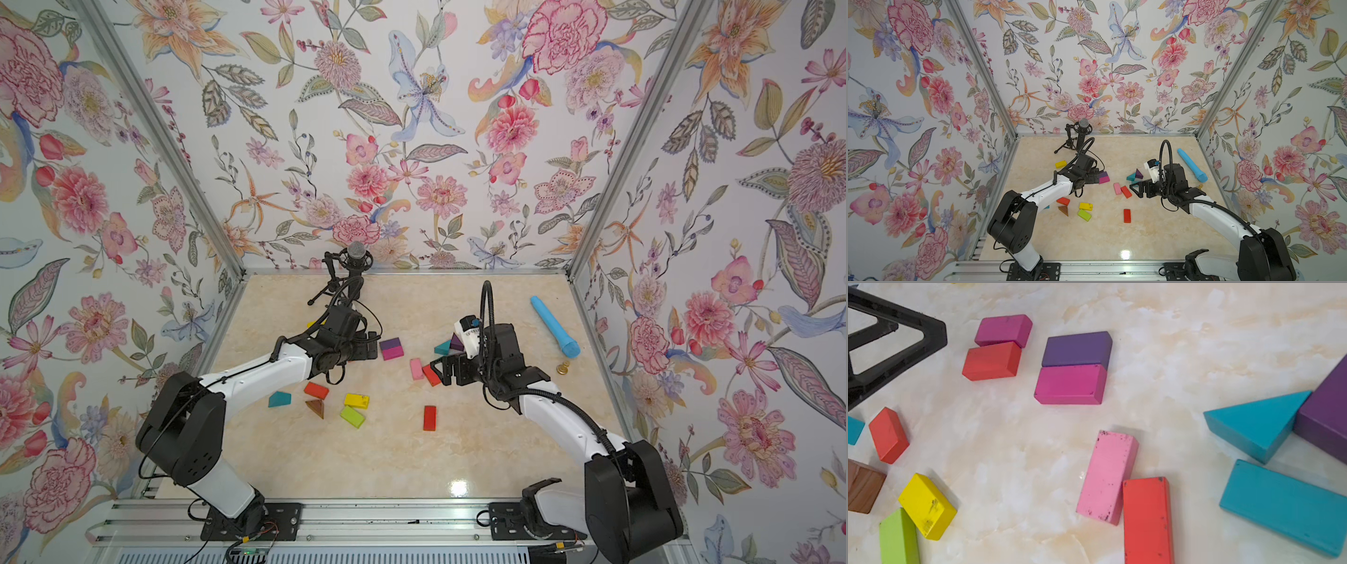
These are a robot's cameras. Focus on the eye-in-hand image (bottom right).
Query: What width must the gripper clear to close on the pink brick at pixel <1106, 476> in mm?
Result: That'd be about 29 mm.
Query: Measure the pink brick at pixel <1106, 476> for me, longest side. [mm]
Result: I'd put the pink brick at pixel <1106, 476> at 60 mm.
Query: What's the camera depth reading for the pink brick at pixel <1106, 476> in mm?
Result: It's 241 mm away.
